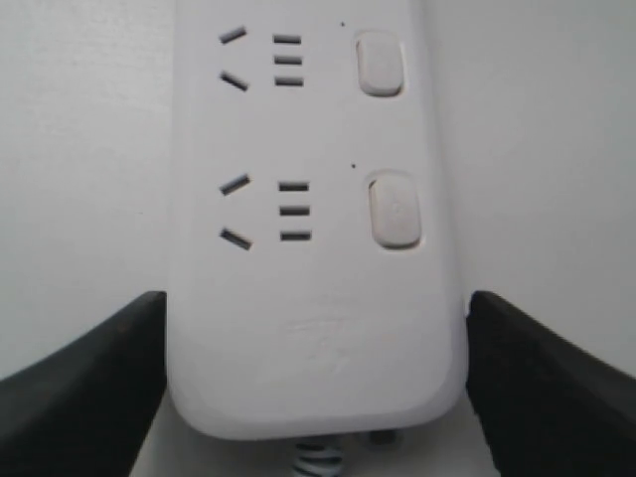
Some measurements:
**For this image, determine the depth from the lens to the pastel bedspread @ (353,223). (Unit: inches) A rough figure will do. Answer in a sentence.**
This image doesn't seem to have a pastel bedspread in it.

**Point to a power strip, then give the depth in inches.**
(309,249), 5 in

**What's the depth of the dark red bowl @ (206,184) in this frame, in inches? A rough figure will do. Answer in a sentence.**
There isn't a dark red bowl in this view.

